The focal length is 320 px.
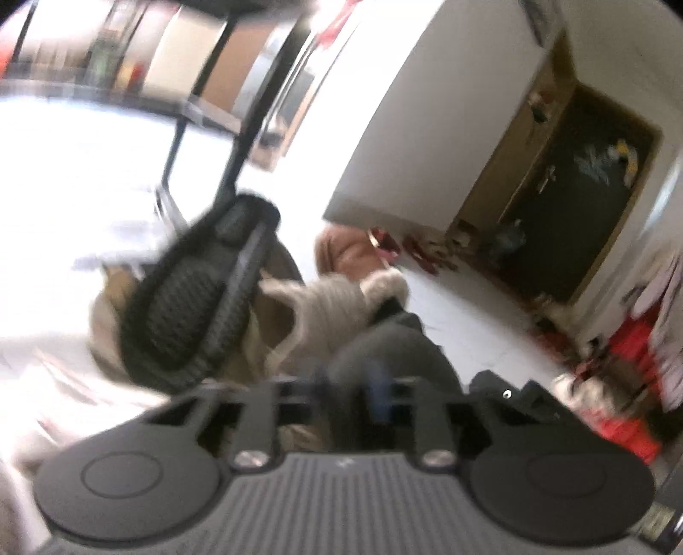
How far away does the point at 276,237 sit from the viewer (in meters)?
0.387

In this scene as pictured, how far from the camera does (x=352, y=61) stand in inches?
39.50

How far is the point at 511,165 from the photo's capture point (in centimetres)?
179.4

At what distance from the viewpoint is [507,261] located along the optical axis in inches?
86.91

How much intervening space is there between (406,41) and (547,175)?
5.909 ft

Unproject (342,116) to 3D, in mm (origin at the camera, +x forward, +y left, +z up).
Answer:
(1047, 11, 628)

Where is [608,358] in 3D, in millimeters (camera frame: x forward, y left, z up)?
(1004, -1161, -319)

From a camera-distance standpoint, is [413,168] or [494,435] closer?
[494,435]

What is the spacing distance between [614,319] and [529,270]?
98.9cm

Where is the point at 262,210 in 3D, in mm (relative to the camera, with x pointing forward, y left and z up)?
(394, 109, 99)

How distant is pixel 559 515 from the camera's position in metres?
0.034

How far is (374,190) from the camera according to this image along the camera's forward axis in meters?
1.193

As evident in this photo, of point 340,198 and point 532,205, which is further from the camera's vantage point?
point 532,205

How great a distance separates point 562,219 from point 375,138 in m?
1.792

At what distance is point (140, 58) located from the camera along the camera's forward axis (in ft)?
5.316

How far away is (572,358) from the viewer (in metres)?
1.081

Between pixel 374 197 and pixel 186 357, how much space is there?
1.089 m

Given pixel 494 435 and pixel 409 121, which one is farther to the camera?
pixel 409 121

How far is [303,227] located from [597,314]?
158.6cm

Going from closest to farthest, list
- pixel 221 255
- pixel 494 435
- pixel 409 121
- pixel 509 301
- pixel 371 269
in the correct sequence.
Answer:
1. pixel 494 435
2. pixel 221 255
3. pixel 371 269
4. pixel 409 121
5. pixel 509 301

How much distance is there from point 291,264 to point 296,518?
14.73 inches

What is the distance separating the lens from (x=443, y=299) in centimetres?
101.0

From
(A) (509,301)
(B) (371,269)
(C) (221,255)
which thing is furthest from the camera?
(A) (509,301)
